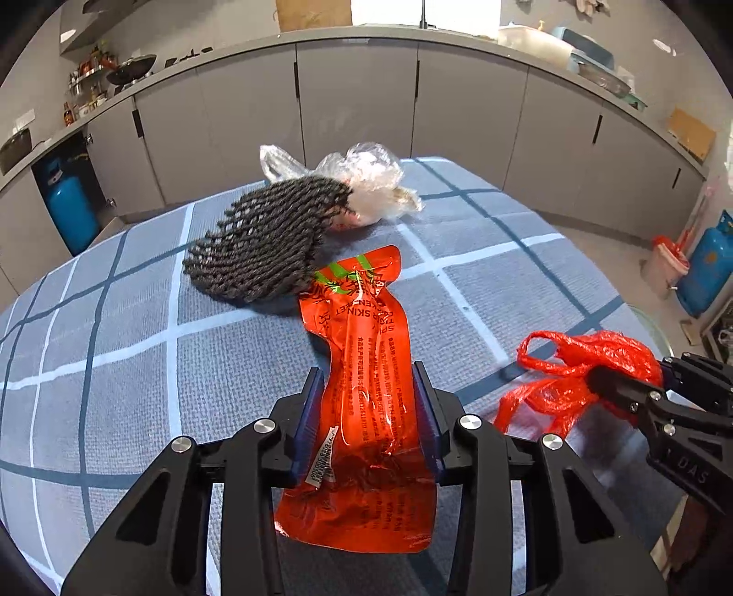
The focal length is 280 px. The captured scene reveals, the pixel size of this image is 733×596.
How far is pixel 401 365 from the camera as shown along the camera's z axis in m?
0.122

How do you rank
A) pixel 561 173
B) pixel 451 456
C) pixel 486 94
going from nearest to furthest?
pixel 451 456, pixel 486 94, pixel 561 173

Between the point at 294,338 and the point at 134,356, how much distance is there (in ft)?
0.440

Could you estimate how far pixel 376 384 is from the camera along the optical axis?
0.113m

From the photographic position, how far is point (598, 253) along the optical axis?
1.063m

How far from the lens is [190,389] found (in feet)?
0.493

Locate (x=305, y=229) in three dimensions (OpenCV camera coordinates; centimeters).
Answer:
(-4.0, -4.9, 18.9)

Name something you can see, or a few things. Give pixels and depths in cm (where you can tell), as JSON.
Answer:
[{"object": "black foam net", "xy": [261, 247]}, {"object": "long red snack wrapper", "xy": [366, 366], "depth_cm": 11.9}, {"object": "blue checked tablecloth", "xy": [114, 366]}, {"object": "clear plastic bag", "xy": [366, 188]}]

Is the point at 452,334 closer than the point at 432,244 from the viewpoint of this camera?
Yes

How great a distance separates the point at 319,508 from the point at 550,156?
136.4 centimetres

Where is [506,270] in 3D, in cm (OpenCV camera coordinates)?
(12.5, -2.7, 22.5)

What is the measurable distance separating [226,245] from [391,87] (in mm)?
975

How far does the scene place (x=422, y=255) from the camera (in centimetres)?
23.4

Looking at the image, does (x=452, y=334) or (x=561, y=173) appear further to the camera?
(x=561, y=173)

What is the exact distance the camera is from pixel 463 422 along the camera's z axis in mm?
75

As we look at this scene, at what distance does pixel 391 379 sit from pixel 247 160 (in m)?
1.238

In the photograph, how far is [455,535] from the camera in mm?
101

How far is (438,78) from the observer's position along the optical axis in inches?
29.81
